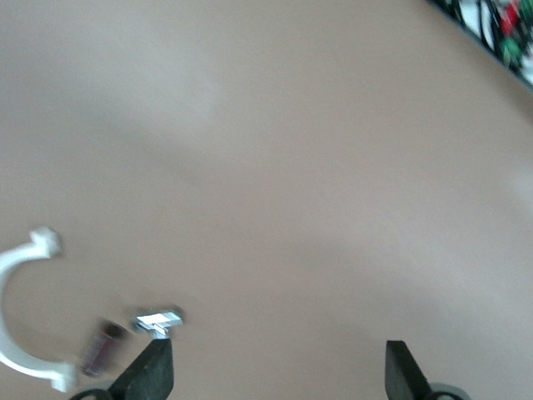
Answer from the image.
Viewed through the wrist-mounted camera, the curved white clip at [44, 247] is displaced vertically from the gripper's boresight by 12 mm up.
